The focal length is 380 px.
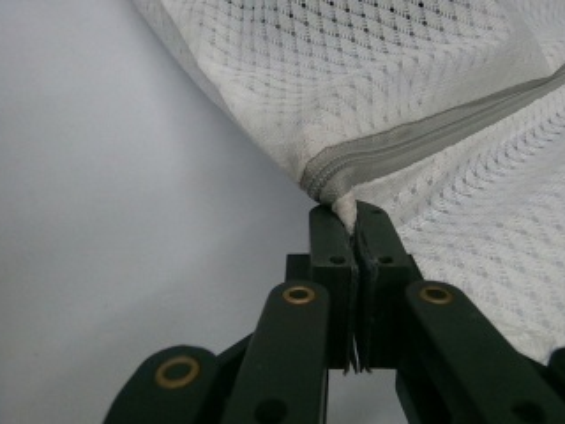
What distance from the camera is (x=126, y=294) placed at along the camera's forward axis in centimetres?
12.8

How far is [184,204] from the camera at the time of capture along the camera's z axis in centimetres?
15.0

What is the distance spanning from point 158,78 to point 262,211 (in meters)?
0.09

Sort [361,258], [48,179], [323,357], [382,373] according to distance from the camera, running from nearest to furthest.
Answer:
[323,357]
[361,258]
[382,373]
[48,179]

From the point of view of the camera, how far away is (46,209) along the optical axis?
0.14m

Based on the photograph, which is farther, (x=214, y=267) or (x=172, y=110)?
(x=172, y=110)

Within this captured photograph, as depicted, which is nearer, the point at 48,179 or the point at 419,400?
the point at 419,400

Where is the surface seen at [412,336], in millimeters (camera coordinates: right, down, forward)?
(23, 22, 67)

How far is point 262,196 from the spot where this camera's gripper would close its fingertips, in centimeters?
5.1

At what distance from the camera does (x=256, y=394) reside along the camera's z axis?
0.05 meters

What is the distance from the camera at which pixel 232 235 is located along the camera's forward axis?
14.4 cm

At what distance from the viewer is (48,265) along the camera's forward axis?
0.431ft

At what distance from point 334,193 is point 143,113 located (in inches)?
4.29

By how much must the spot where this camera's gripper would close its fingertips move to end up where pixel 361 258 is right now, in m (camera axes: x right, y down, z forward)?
(0.001, 0.003, -0.028)

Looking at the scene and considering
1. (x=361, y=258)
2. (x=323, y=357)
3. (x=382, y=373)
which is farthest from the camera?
(x=382, y=373)

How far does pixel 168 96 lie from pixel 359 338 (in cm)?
14.7

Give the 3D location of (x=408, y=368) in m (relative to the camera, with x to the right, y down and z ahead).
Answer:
(0.024, 0.030, 0.071)

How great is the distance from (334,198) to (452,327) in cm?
5.4

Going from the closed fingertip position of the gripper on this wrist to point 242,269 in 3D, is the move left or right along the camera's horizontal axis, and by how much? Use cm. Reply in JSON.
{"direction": "left", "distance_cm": 3.0}

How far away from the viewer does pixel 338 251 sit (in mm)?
84

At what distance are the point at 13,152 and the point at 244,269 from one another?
0.10m

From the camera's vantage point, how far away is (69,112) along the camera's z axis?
0.564ft

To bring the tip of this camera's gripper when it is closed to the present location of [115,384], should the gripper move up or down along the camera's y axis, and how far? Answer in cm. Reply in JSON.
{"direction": "down", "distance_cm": 4.2}

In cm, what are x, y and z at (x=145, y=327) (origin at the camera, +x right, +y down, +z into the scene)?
(-4.3, 3.6, 12.3)

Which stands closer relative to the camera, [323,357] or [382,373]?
[323,357]

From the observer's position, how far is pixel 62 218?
14.2cm

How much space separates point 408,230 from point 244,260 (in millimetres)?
65
